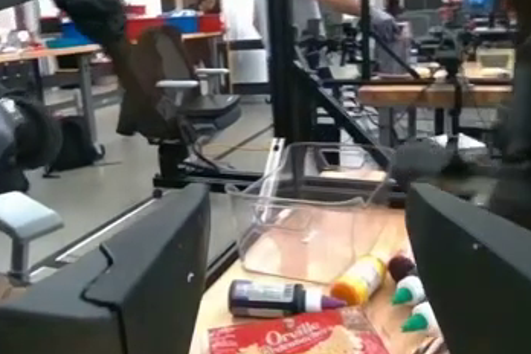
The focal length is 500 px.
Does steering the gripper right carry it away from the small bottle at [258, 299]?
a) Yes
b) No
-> a
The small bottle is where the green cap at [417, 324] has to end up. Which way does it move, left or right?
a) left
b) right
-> a
